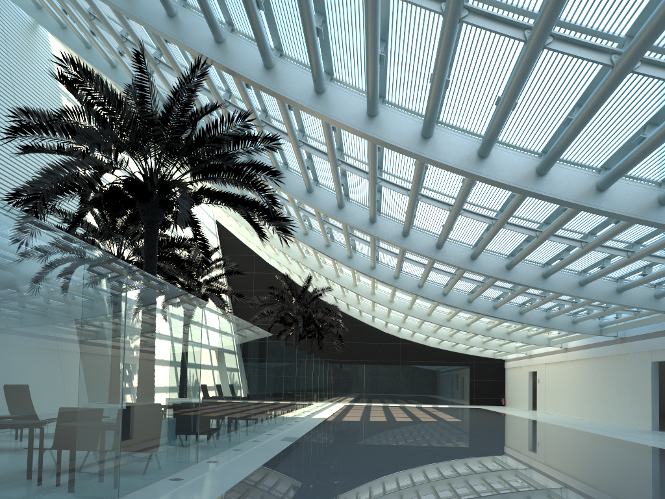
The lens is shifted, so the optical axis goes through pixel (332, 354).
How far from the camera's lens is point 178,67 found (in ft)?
39.4

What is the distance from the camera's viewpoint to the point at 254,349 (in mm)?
13358

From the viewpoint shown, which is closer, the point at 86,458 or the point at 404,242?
the point at 86,458

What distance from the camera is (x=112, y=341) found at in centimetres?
609

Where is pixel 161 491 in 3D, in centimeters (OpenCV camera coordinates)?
(-204, 163, 676)

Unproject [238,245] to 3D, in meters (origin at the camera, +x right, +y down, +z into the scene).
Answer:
(-6.84, -7.93, 40.99)

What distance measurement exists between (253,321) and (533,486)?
22.0 meters

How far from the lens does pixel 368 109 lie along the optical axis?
902 cm

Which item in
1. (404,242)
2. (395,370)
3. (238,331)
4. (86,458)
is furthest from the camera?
(395,370)

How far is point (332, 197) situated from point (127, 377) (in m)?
10.3

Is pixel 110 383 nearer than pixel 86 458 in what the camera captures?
No

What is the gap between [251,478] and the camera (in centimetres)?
806

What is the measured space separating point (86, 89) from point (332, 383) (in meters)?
30.5

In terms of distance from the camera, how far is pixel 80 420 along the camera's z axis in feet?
17.9

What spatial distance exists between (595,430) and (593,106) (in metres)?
14.1

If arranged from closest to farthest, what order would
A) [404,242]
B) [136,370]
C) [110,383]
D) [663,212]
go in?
[110,383], [136,370], [663,212], [404,242]

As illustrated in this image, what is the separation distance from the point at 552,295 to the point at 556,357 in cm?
1220

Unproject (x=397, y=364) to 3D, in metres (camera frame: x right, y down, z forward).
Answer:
(4.53, 0.70, 39.74)

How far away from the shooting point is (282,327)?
40450mm

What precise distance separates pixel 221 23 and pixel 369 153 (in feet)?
11.0

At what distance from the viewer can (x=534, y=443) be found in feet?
45.9

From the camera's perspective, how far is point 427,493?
23.7 ft

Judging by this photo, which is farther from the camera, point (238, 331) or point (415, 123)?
point (238, 331)
